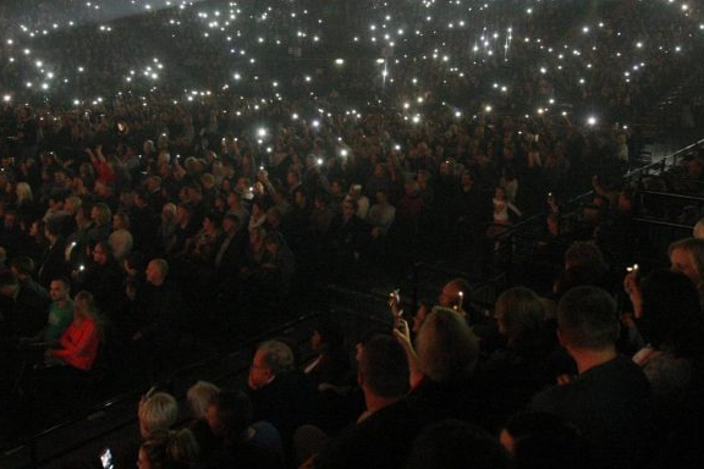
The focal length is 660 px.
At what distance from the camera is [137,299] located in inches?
263

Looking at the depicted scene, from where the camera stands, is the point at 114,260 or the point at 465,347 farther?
the point at 114,260

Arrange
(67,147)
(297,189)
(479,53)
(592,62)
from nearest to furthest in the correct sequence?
(297,189)
(67,147)
(592,62)
(479,53)

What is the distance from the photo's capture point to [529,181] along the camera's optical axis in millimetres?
11398

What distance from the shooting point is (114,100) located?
21945 millimetres

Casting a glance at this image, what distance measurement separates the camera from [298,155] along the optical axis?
1237cm

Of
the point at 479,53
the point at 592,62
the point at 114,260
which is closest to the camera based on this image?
the point at 114,260

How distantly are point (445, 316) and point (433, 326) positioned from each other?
2.7 inches

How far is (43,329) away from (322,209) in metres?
3.70

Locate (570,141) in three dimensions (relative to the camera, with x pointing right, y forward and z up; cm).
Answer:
(426, 1276, 183)

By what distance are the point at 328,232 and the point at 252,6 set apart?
2761 centimetres

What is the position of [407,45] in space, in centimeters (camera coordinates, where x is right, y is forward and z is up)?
(280, 3253, 947)

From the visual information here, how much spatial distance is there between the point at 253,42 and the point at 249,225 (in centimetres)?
2598

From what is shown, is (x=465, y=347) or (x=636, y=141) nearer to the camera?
(x=465, y=347)

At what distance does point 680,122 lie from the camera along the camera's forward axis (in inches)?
796

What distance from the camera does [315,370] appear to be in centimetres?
464

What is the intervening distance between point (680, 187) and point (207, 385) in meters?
6.99

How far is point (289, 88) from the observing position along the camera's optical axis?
3005 cm

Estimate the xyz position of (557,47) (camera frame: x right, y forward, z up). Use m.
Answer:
(9.04, 28.37, 8.23)

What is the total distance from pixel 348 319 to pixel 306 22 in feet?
91.6

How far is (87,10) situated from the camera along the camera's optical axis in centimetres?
2808

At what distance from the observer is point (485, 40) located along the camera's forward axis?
31170 millimetres

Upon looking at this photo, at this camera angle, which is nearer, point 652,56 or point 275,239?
point 275,239
